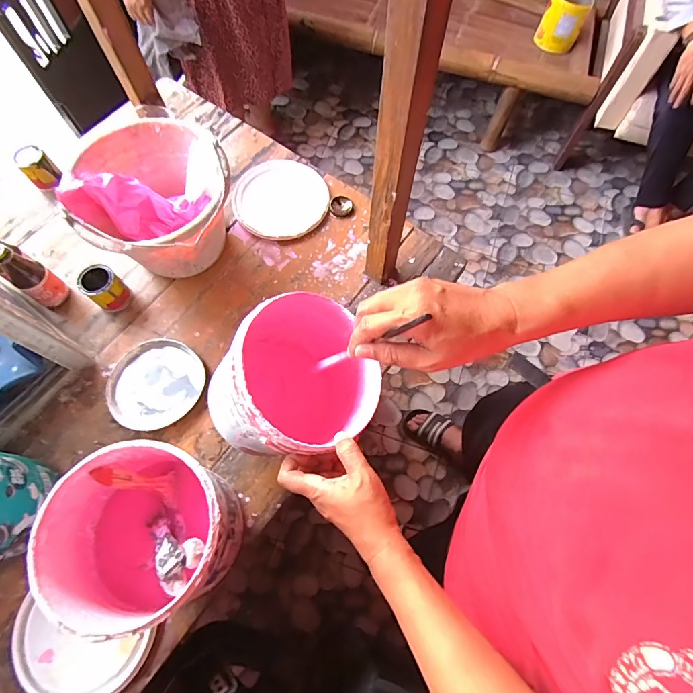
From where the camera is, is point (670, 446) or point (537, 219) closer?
point (670, 446)

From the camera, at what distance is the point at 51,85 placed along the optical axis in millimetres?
1441

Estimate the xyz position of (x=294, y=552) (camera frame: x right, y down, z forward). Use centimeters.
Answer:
(-16.2, 63.9, 127.4)

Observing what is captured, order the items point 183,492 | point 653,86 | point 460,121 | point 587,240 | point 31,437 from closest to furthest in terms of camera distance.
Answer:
1. point 183,492
2. point 31,437
3. point 653,86
4. point 587,240
5. point 460,121

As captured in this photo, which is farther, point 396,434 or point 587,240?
point 587,240

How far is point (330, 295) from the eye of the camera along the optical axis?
730 millimetres

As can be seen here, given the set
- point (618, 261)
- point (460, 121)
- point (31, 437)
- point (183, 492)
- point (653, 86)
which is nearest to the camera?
point (618, 261)

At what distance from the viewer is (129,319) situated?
0.72 m

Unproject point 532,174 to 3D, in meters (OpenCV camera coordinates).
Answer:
(0.812, -0.753, 1.794)

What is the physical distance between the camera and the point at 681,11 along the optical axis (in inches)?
47.74

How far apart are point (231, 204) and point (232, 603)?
106.7cm

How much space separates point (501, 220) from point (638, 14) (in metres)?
0.71

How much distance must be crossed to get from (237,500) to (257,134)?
73.3 centimetres

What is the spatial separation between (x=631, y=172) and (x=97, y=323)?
2124 mm

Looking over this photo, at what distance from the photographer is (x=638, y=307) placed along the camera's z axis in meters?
0.35

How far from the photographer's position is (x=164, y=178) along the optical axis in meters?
0.75

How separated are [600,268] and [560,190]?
1677 millimetres

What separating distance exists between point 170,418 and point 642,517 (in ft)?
1.97

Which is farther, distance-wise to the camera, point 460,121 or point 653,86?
point 460,121

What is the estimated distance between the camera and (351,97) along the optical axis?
2.11 meters

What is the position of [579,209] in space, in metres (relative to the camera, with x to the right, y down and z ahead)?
(0.970, -0.572, 1.710)

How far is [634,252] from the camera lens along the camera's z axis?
13.63 inches

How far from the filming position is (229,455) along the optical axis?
2.068ft
